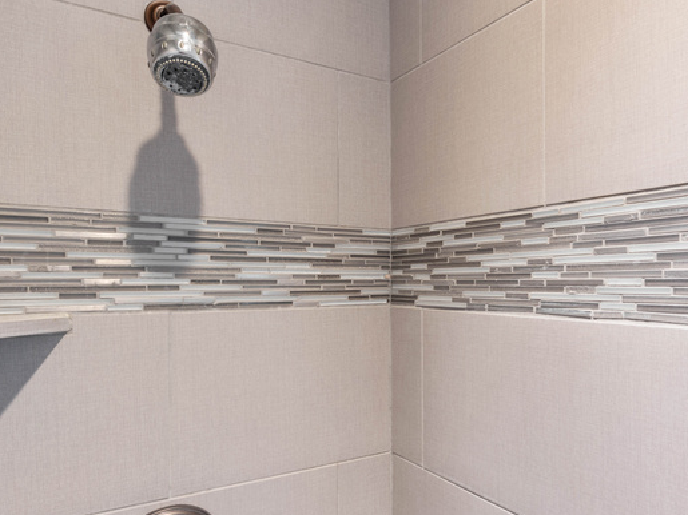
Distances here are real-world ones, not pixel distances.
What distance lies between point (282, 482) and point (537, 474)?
0.45 meters

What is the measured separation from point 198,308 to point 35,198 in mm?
272

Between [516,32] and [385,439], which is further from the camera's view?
[385,439]

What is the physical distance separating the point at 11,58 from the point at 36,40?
1.7 inches

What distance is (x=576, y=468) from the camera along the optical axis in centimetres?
69

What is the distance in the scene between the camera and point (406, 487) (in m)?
1.03

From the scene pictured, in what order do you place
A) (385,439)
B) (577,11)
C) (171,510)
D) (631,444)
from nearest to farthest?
(631,444)
(577,11)
(171,510)
(385,439)

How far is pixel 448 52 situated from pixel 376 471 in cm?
80

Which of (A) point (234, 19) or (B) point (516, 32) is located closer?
(B) point (516, 32)

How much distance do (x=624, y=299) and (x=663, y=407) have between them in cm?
14

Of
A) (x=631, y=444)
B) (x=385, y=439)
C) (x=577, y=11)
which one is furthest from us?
(x=385, y=439)

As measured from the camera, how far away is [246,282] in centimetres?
96

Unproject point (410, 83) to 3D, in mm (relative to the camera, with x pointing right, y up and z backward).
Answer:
(138, 333, -1069)

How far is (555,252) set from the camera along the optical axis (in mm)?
735

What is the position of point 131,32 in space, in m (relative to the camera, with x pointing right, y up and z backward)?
(-0.32, 0.34, -0.91)

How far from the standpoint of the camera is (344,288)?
3.44 ft

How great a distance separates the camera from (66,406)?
0.83 meters

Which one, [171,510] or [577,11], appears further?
[171,510]

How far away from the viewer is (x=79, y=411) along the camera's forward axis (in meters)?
0.83

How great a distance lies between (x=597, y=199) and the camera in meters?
0.68

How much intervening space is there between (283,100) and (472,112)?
338 mm

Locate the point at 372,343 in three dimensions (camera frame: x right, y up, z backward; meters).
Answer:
(0.06, -0.17, -1.07)

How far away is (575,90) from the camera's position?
72cm
